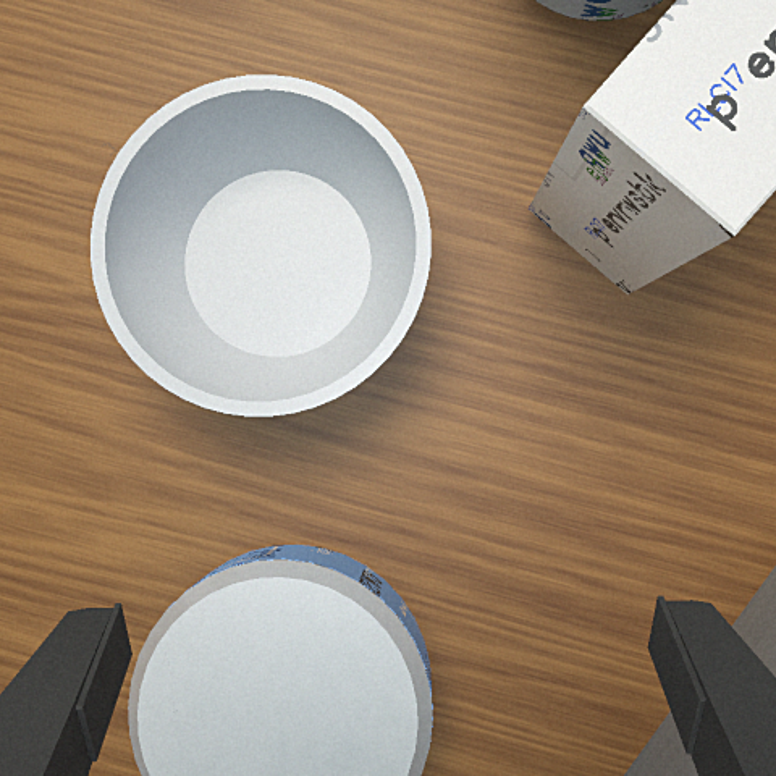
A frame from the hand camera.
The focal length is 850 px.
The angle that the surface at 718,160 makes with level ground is 0 degrees.
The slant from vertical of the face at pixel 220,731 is 90 degrees.
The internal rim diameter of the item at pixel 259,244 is 0.086 meters.
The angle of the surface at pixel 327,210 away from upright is 90 degrees.
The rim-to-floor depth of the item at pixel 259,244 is 0.029 meters.
